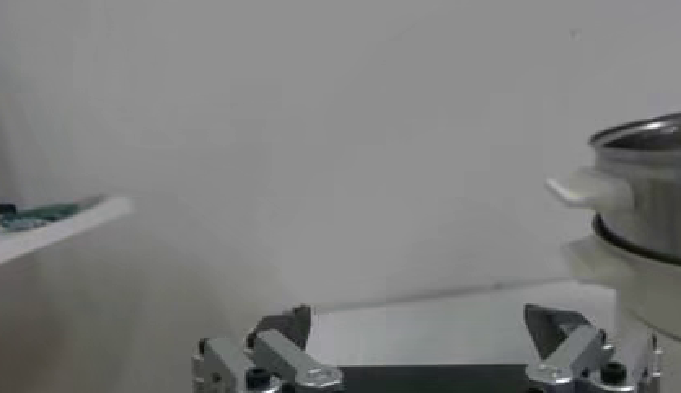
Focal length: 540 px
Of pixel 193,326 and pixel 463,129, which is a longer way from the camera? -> pixel 193,326
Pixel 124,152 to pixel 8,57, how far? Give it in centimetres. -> 20.4 centimetres
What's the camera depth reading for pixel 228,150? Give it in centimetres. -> 75.0 centimetres
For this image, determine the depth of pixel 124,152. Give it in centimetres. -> 77.4 centimetres
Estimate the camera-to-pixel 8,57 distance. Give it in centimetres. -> 77.8 centimetres
